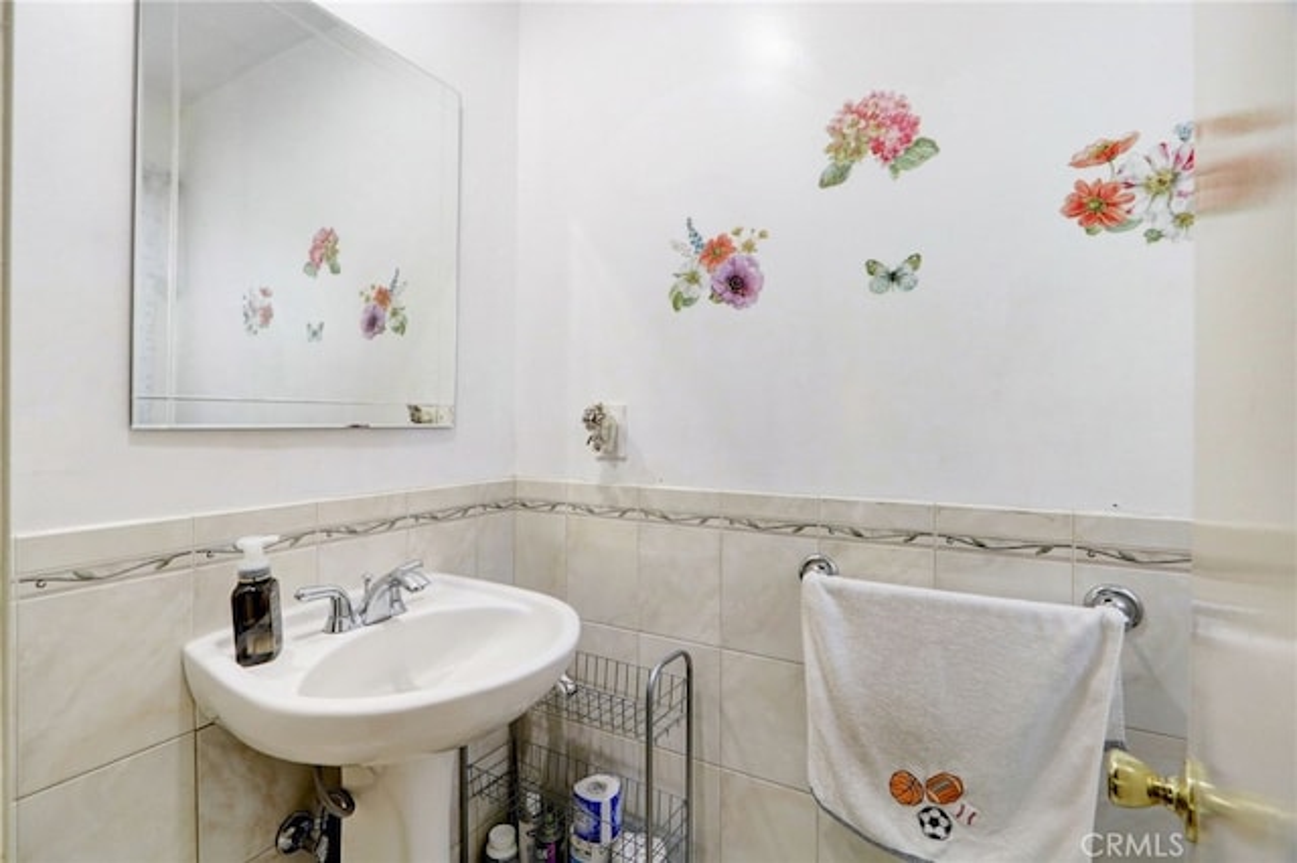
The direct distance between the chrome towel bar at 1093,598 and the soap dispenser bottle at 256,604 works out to 113.7cm.
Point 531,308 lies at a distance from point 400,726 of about 89.5cm.
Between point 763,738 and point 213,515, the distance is 93.4cm.
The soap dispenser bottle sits 91.6cm from the camera.
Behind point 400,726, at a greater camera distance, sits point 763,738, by 41.3cm.
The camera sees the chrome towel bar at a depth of 98.2cm.
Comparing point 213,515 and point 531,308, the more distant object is point 531,308.
